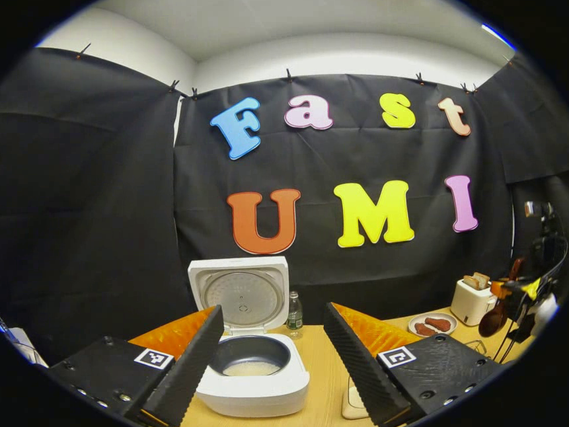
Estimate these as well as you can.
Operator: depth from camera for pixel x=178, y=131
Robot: 0.901 m
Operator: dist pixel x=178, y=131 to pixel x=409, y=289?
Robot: 1.369 m
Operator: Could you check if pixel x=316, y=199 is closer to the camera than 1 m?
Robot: yep
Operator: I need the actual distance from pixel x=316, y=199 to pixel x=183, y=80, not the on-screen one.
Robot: 1.535 m
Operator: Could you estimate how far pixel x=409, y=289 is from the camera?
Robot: 0.739 m
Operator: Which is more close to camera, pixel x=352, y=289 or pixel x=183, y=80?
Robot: pixel x=352, y=289
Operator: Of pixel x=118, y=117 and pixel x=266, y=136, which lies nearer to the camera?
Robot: pixel x=118, y=117
